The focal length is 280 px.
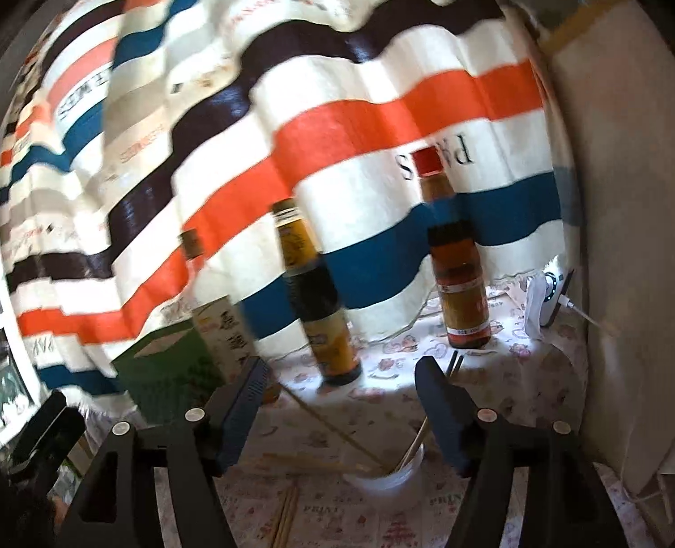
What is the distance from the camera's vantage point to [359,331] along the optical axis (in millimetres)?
294

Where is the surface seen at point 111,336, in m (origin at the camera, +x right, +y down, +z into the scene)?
(-0.446, 0.115, 0.394)

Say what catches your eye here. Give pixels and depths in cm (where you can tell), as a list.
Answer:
- small white cup [389, 479]: 21.7 cm
- white panel [619, 255]

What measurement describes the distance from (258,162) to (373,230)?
17.3 centimetres

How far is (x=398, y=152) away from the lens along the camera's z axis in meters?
0.313

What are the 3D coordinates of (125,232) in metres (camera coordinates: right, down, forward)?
(-0.328, -0.069, 0.328)

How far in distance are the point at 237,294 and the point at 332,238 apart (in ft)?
0.525

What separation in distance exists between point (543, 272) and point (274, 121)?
1.203 feet

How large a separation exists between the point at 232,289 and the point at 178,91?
0.298 meters

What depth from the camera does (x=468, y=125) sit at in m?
0.236

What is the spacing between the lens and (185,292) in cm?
40.6

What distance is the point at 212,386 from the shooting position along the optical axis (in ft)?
1.123

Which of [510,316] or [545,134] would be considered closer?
[545,134]

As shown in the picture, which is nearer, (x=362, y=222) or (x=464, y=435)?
(x=464, y=435)

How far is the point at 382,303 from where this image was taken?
27.6cm

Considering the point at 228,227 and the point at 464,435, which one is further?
the point at 228,227

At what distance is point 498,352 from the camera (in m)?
0.284

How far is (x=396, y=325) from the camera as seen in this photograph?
28.2 cm
